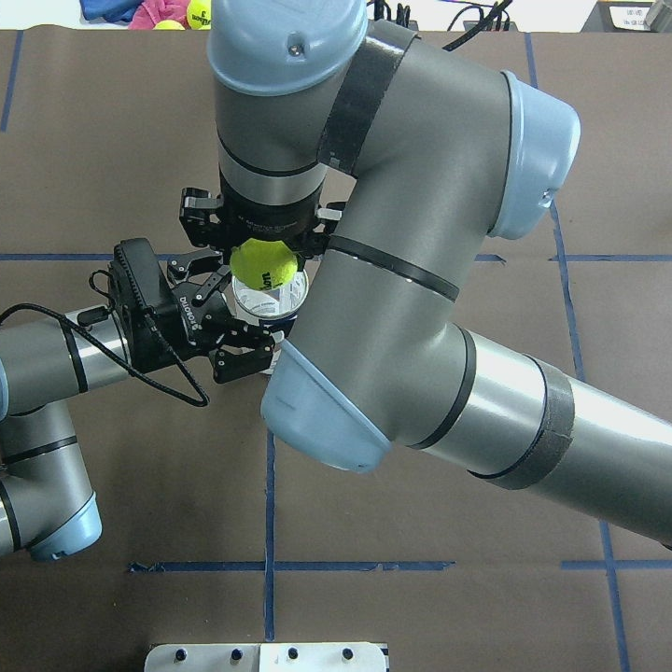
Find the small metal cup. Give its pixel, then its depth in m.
(662, 15), 1.077 m
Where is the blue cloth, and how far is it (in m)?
(119, 11), 1.173 m
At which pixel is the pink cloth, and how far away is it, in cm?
(149, 13), 115.5 cm
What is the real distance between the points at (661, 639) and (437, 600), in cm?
25.3
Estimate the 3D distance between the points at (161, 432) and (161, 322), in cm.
25.4
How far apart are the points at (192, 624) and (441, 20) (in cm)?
108.3
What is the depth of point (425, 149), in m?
0.319
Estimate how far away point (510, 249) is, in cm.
90.3
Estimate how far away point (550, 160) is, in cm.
31.3
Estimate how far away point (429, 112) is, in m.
0.316
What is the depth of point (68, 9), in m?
1.194
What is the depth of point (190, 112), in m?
0.981
